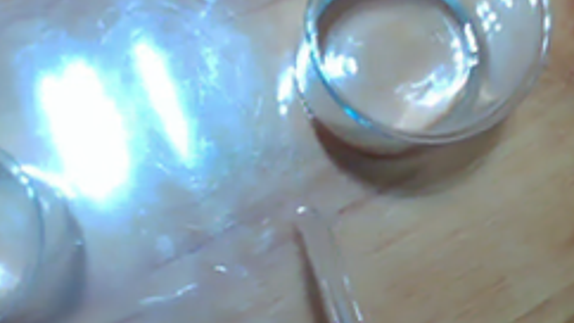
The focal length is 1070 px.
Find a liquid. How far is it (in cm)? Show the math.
Position in the image: (397, 55)
Opposite edges: (347, 100), (444, 3)
Size in pixels = √((444 - 347)² + (100 - 3)²) = 137 px
Actual size ≈ 5.7 cm
Depth = focal length × actual size / size in pixels = 1070 × 5.7 / 137 = 44.5 cm
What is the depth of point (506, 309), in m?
0.448
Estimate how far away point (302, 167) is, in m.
0.453
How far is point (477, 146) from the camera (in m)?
0.453
